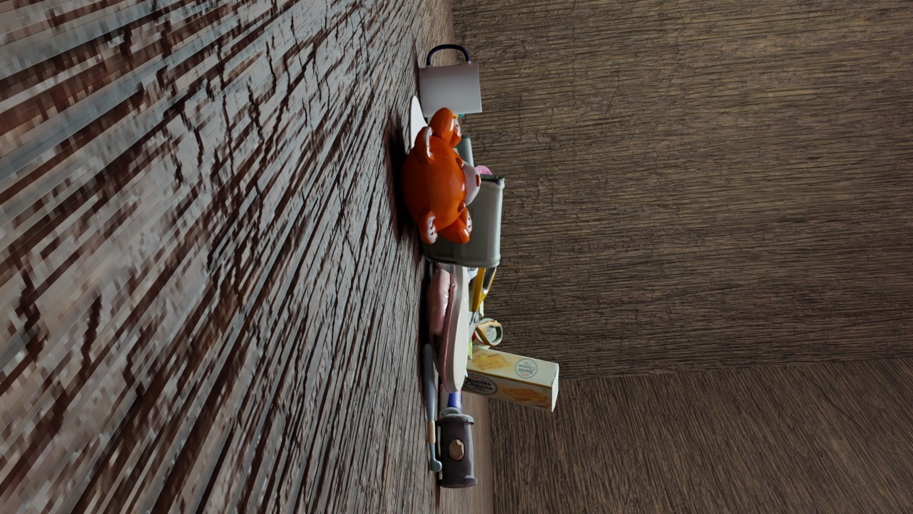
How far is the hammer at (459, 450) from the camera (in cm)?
102.2
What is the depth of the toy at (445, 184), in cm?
76.0
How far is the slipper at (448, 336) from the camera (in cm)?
90.9
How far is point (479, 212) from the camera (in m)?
0.852
